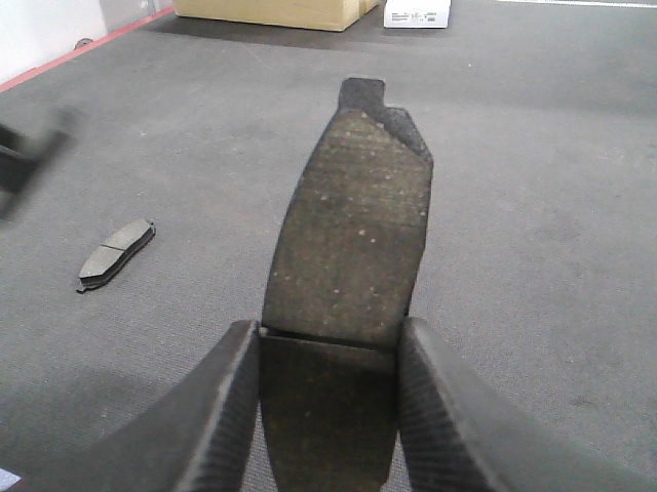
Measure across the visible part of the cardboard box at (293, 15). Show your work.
Real span ≈ 46.7 cm
Opposite edges: (178, 15), (363, 15)
Span in the image = 363 − 178 = 185 px
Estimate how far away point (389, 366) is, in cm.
12.1
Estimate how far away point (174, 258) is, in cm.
54.2
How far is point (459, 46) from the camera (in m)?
1.03
